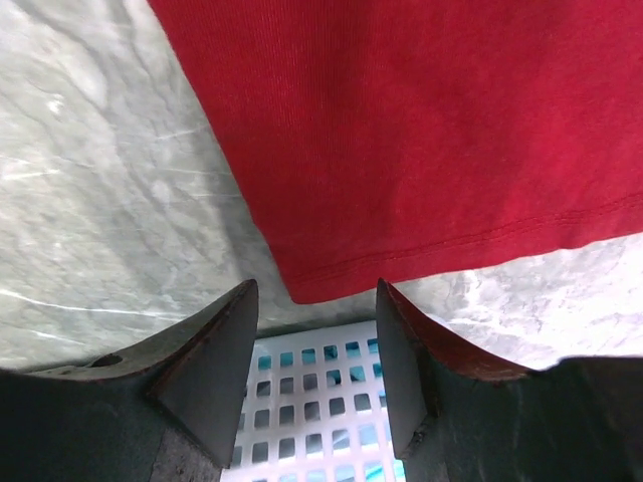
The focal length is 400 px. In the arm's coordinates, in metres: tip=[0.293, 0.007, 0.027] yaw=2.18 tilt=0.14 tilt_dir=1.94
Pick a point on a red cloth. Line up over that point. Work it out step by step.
Red cloth: pixel (407, 140)
Where the gripper would land: (311, 257)
Gap right in the picture ≈ 0.031 m
Gap up in the picture ≈ 0.054 m
Picture right, in the arm's axes = (cos(yaw), sin(yaw)) = (cos(2.18), sin(2.18)) = (-0.572, 0.820)
Picture up, in the arm's axes = (-sin(yaw), cos(yaw)) = (-0.820, -0.572)
Move = gap right × picture right + gap up × picture up = 0.031 × (-0.572, 0.820) + 0.054 × (-0.820, -0.572) = (-0.062, -0.005) m
Target = tip + move = (0.293, 0.007) + (-0.062, -0.005) = (0.231, 0.002) m
Length of the move = √((-0.062)² + (-0.005)²) = 0.062 m
Already lined up (within 0.02 m)? 0.062 ≥ 0.02, so no
